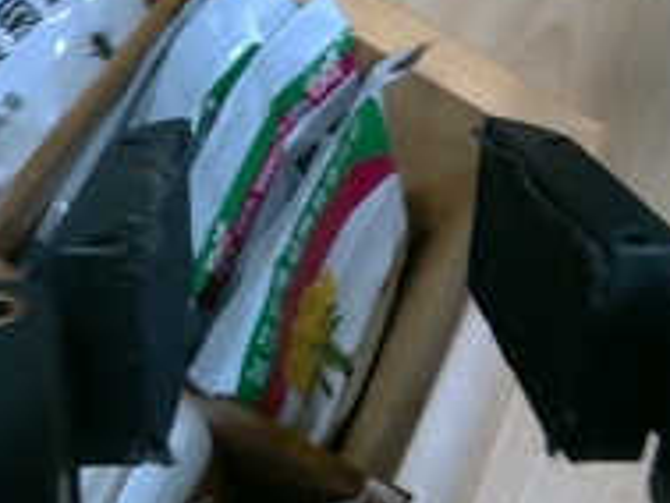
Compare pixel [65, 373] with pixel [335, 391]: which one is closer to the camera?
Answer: pixel [65, 373]
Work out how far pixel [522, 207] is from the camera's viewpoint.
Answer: 3.6 inches
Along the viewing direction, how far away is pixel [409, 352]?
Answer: 5.3 inches
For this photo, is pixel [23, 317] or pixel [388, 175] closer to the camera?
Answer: pixel [23, 317]
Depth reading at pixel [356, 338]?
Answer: 5.4 inches
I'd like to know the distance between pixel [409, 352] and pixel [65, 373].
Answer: 3.1 inches
